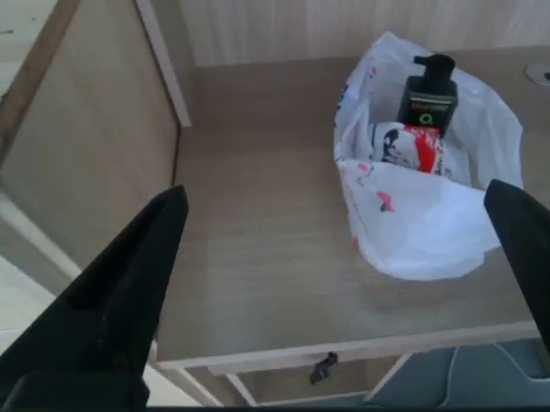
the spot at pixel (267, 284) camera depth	41.3 cm.
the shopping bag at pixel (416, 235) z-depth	32.8 cm.
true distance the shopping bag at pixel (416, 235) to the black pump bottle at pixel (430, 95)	19.1 cm.
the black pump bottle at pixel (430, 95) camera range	42.9 cm.
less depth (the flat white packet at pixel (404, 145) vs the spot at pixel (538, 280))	The spot at pixel (538, 280).
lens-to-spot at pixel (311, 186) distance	48.6 cm.
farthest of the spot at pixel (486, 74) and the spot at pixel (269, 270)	The spot at pixel (486, 74).
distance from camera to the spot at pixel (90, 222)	29.0 cm.
